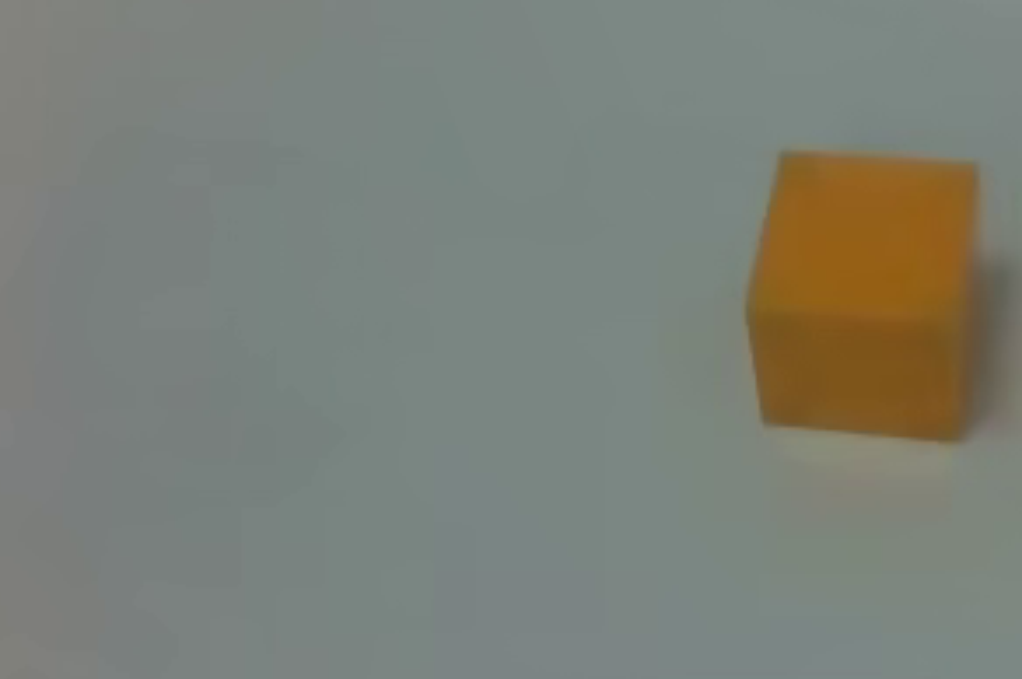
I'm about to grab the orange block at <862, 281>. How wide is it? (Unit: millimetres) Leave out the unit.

41

